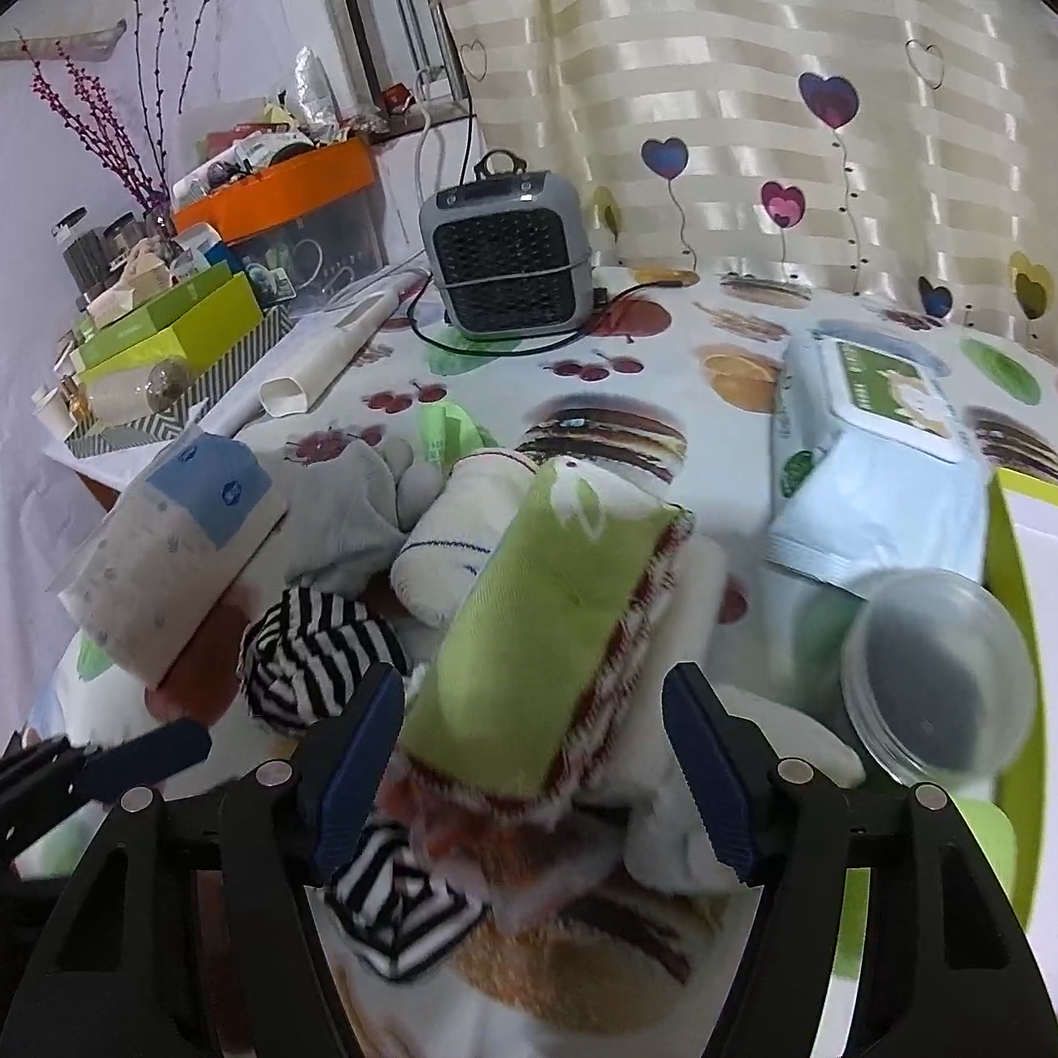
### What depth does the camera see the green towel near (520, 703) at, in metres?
0.128 m.

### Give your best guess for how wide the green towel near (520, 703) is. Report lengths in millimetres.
53 mm.

